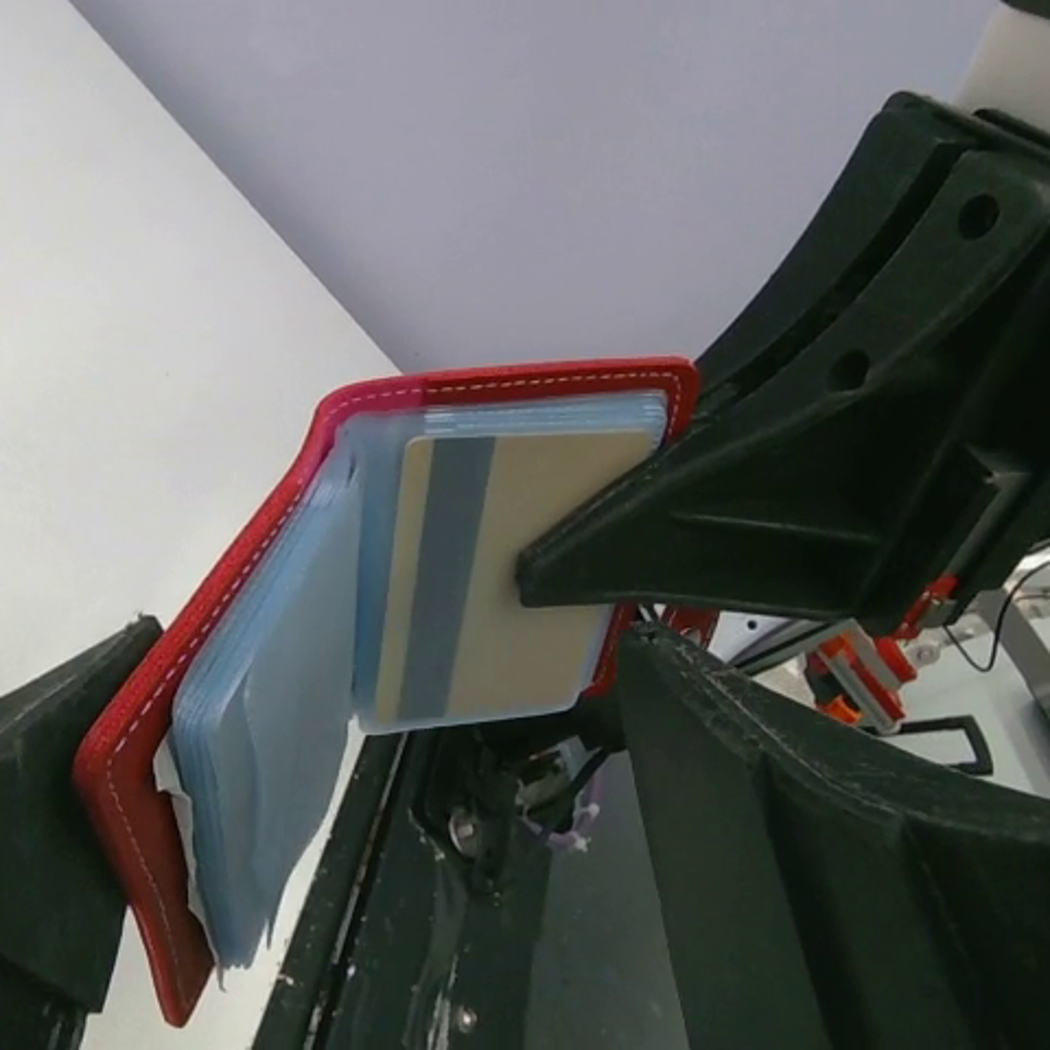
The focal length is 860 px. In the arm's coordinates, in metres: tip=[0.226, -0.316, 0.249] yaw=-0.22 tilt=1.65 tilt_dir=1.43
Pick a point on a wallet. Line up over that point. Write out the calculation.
Wallet: pixel (359, 602)
Spot straight below the gripper: (323, 688)
Offset right in the image ≈ 0.008 m
Offset up in the image ≈ 0.027 m
Image right, in the arm's axes = (cos(yaw), sin(yaw)) = (cos(-0.22), sin(-0.22)) = (0.976, -0.218)
Image up, in the arm's axes = (-sin(yaw), cos(yaw)) = (0.218, 0.976)
Move = offset right * image right + offset up * image up = 0.008 * (0.976, -0.218) + 0.027 * (0.218, 0.976) = (0.014, 0.025) m
Target = tip + move = (0.226, -0.316) + (0.014, 0.025) = (0.240, -0.291) m
Distance to move = sqrt(0.014^2 + 0.025^2) = 0.029 m
Lined up already (within 0.02 m)? 0.029 >= 0.02, so no
